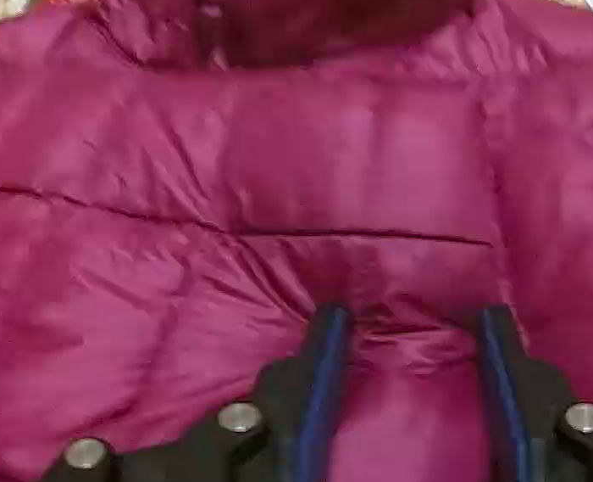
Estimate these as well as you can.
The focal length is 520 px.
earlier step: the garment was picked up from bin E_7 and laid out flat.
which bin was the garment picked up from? bin E_7
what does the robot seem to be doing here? handling or folding clothing
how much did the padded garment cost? i can't tell its price from a photo.
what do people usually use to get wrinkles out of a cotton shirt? an iron
Using depth, how far is the jacket at (338, 154) from the point at (38, 237) (mm)? 103
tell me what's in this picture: a close-up of a shiny magenta padded garment, with two black gripper fingers that have blue inner pads pinching up a bit of the fabric.
How far from the point at (440, 219) is the point at (284, 460) (mm)? 79
